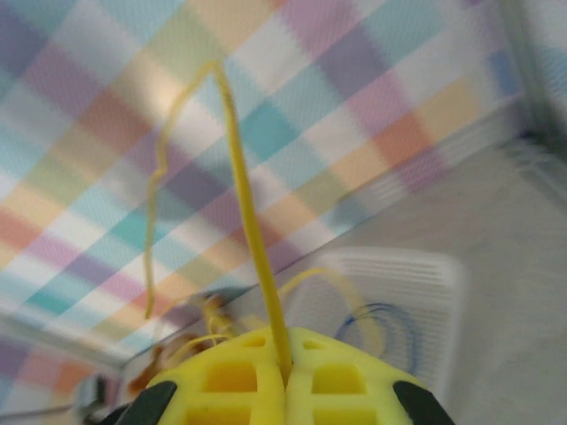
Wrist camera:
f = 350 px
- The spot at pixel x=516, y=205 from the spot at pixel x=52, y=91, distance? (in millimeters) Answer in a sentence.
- distance from the spot at pixel x=516, y=205 to the spot at pixel x=52, y=91 is roughly 737 mm
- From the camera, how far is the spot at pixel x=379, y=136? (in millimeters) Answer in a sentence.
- The estimated depth of the spot at pixel x=379, y=136 from the camera is 615 mm.
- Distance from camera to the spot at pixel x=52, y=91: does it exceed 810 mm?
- No
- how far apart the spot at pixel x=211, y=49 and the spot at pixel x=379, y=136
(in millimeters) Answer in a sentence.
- The distance from the spot at pixel x=211, y=49 to the spot at pixel x=379, y=136 is 315 mm.
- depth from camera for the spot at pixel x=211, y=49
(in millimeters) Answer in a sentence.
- Measured from the camera, the spot at pixel x=211, y=49 is 499 mm away.
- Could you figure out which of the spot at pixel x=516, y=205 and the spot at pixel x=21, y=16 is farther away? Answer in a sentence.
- In this photo, of the spot at pixel x=516, y=205 and the spot at pixel x=21, y=16, the more distant one is the spot at pixel x=516, y=205.
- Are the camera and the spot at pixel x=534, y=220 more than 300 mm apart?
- Yes
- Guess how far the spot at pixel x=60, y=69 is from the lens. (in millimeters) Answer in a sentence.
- From the lens, the spot at pixel x=60, y=69 is about 502 mm away.
